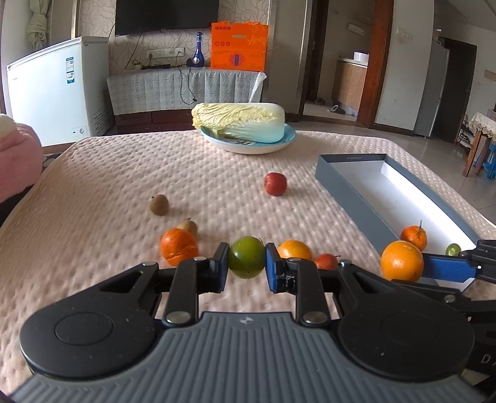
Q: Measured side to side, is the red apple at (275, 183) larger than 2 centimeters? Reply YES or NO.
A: YES
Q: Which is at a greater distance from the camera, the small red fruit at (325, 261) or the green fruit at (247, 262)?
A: The small red fruit is the more distant one.
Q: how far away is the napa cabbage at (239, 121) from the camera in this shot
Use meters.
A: Its depth is about 0.444 meters.
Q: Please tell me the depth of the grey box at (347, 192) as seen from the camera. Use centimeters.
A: Roughly 30.4 centimeters.
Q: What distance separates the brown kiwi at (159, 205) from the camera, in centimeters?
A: Roughly 27.6 centimeters from the viewpoint.
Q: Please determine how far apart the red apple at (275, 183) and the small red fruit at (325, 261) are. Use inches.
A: Looks like 5.8 inches.
